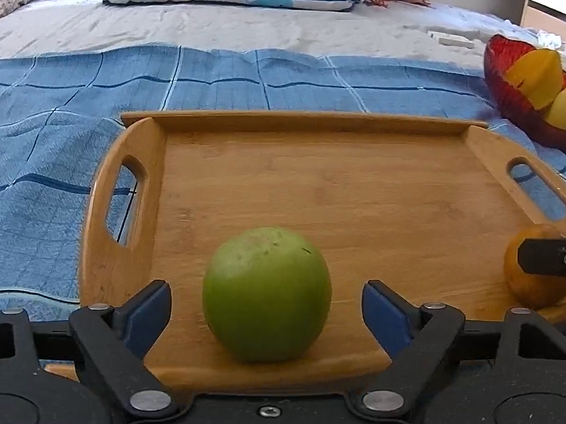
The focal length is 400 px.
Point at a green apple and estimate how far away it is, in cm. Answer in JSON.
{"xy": [266, 282], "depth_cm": 15.5}
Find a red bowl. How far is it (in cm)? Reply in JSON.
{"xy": [503, 52], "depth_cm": 49.2}
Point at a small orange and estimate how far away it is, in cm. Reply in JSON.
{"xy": [535, 290], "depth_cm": 19.3}
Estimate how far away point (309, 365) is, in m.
0.159
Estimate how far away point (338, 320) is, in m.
0.203
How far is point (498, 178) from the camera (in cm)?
32.8
